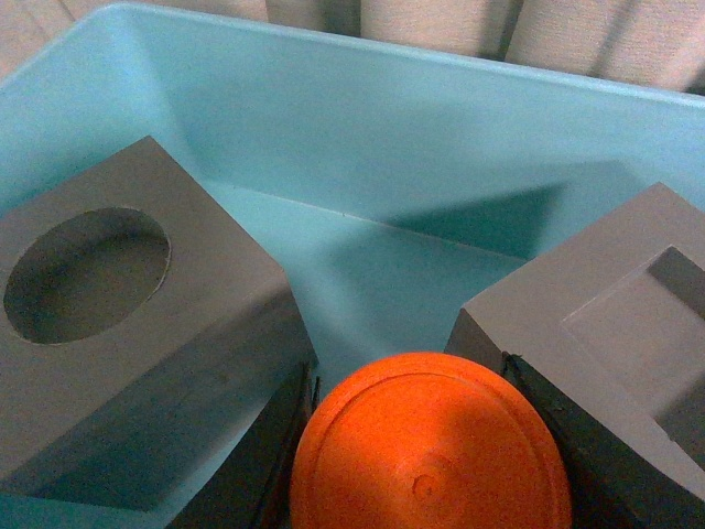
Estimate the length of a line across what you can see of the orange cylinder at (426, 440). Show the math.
Actual size ≈ 4.4 cm
Opposite edges: (300, 440), (554, 440)
Apparent size = 554 − 300 = 254 px
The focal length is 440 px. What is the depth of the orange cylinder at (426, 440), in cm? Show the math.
Distance from the camera = focal length × actual size / apparent size = 440 × 4.4 / 254 = 7.6 cm
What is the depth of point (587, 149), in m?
0.18
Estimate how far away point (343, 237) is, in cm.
26.0
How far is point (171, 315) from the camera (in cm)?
13.6
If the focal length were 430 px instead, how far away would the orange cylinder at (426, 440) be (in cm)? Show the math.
Distance from the camera = focal length × actual size / apparent size = 430 × 4.4 / 254 = 7.4 cm
